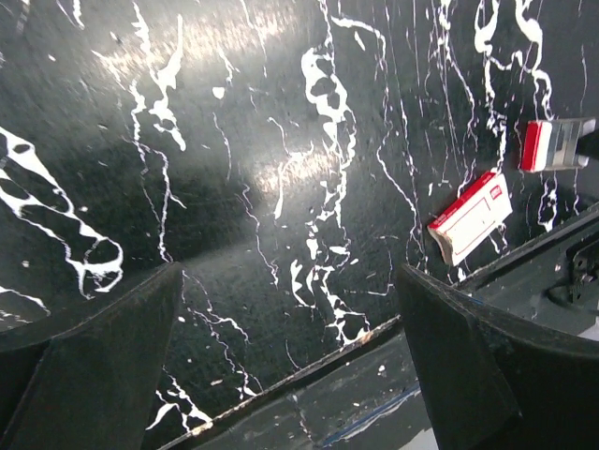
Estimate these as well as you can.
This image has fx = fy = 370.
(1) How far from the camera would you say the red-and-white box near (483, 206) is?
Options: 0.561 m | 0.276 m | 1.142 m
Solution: 0.276 m
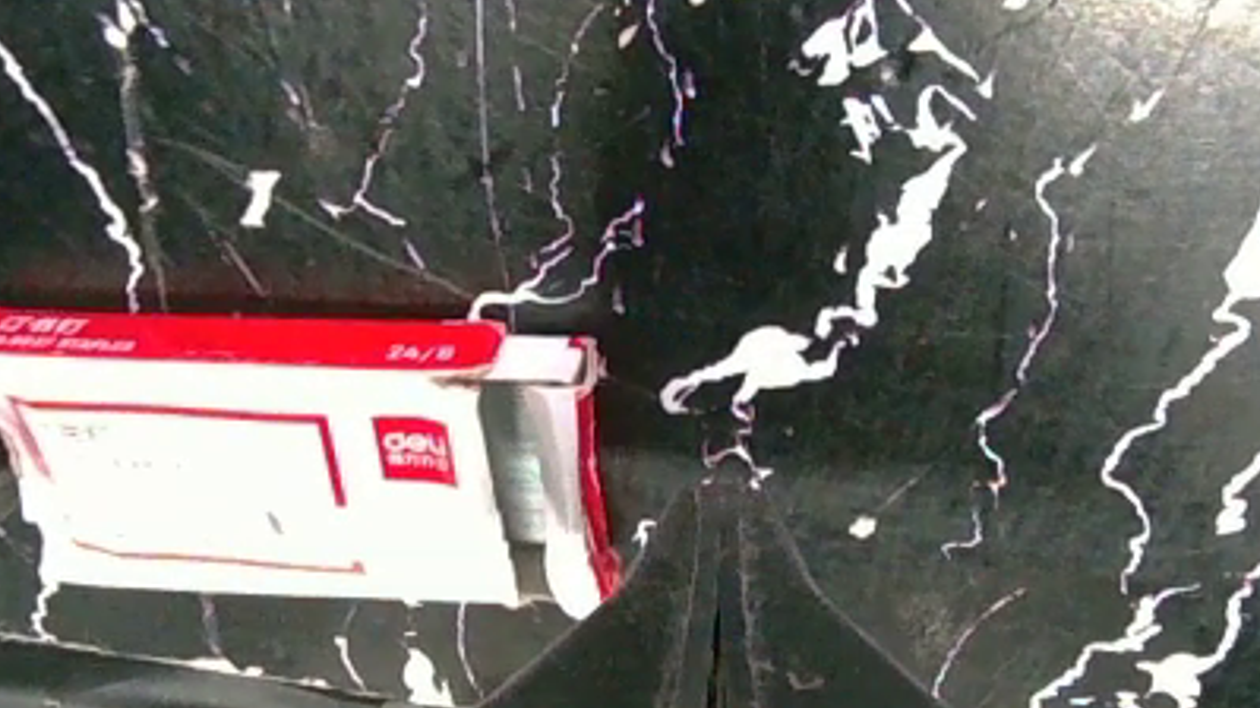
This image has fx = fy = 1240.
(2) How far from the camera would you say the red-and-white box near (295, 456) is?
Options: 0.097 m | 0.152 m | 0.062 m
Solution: 0.152 m
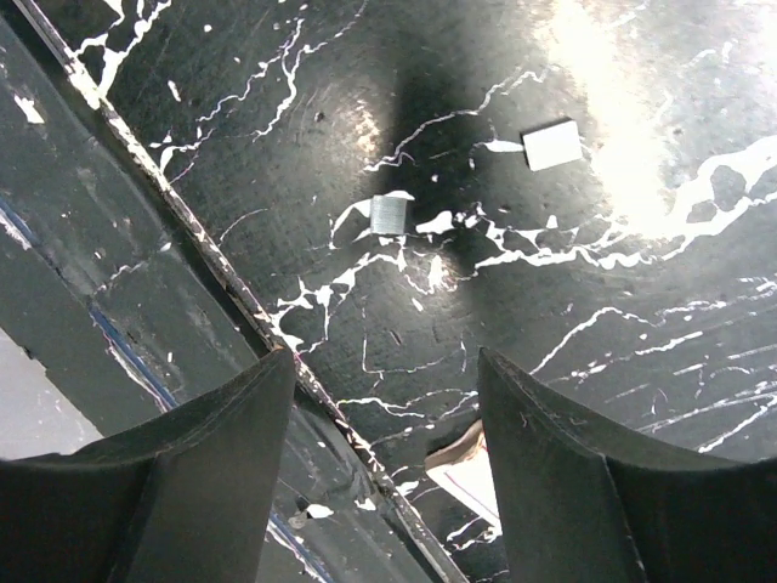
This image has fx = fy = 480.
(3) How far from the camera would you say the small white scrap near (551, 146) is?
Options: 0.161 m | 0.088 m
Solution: 0.161 m
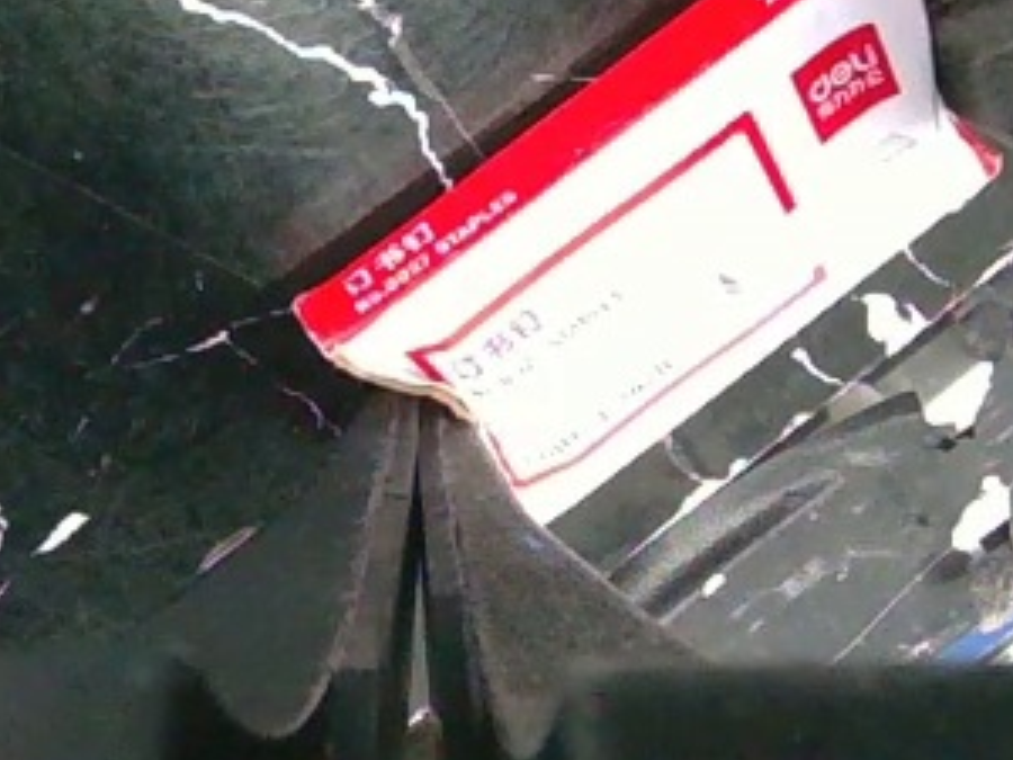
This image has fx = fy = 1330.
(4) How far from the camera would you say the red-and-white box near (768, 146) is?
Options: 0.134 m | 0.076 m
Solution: 0.134 m
